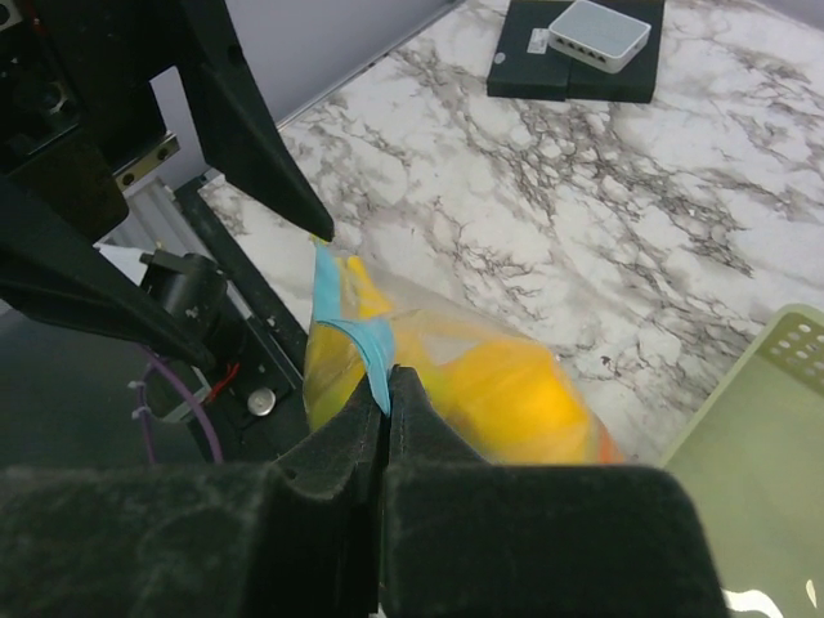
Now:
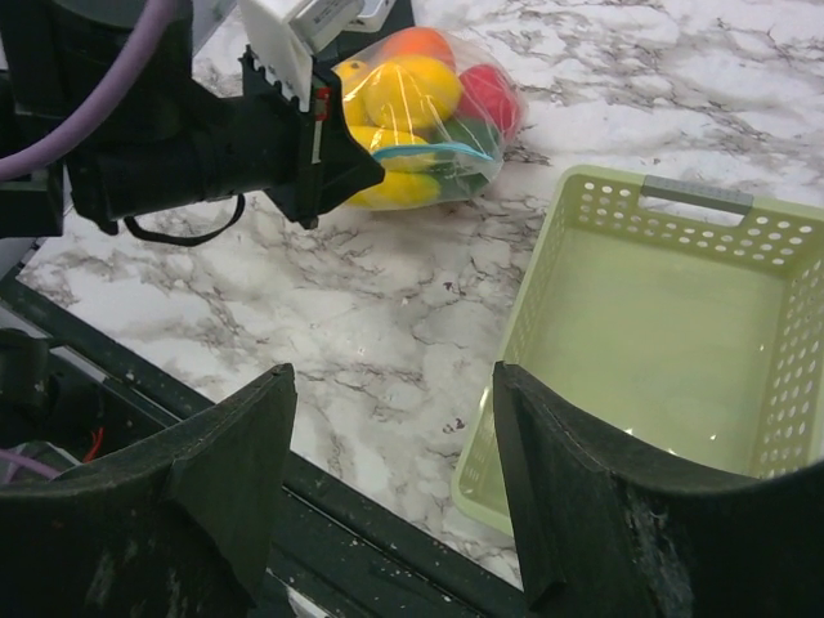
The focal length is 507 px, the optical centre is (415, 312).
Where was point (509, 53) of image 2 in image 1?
[744, 142]
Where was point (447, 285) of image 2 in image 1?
[604, 359]
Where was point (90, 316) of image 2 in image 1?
[254, 252]
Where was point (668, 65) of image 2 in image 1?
out of view
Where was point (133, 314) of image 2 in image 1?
[292, 266]
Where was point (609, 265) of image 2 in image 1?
[783, 407]
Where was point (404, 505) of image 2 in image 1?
hidden
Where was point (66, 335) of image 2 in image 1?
[226, 261]
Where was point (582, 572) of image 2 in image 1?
on the gripper
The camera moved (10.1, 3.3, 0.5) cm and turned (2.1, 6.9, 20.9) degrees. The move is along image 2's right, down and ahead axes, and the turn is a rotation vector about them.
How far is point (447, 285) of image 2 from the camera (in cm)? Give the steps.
In image 1: (604, 359)
Lens distortion: small
With the camera's turn undone = (604, 359) rotated by (-2.1, -6.9, -20.9) degrees = (546, 318)
Disparity in x = 546 - 447 = 99 px
Pixels from centre = 546 - 415 = 131 px
Depth = (focal length · move right - pixels from centre · move ahead) / disparity = (507 · 10.1 - 131 · 0.5) / 99 = (5120.7 - 65.5) / 99 = 5055.2 / 99 = 51.1 cm
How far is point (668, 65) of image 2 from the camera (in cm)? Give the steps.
In image 1: out of view, so can't triangulate
Depth by eye ≈ 54.7 cm
